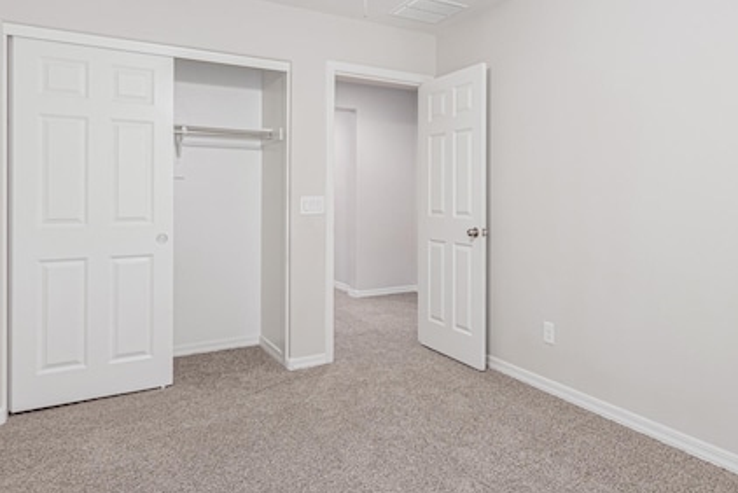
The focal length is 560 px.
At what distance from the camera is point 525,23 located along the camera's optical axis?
339 centimetres

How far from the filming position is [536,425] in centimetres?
290

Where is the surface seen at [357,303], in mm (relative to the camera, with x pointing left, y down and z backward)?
(98, 605, -6161)

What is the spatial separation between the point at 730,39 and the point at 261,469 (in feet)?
9.17

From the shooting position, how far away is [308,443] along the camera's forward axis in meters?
2.83

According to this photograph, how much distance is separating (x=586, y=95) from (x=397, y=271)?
3990 millimetres

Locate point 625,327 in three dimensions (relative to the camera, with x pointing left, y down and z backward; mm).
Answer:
(-1352, 428, -2831)

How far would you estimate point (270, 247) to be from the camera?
4.39 meters

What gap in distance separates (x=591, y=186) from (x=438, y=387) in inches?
61.3

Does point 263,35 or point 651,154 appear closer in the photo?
point 651,154

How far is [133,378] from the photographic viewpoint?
365 cm

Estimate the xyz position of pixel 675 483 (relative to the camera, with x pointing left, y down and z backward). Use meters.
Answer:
(-1.29, 0.99, -2.27)

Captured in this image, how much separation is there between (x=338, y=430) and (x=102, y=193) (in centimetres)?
196

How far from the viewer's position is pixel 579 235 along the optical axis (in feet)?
10.1

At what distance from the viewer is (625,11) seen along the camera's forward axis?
270cm

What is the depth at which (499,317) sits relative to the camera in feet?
12.4

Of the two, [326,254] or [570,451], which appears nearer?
[570,451]

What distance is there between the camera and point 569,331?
126 inches

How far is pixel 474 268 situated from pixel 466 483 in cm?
166

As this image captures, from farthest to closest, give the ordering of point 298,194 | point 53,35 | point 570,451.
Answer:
point 298,194
point 53,35
point 570,451

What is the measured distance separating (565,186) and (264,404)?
7.08 feet

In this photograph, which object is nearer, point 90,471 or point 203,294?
point 90,471

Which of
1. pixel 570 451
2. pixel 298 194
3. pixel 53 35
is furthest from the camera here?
pixel 298 194
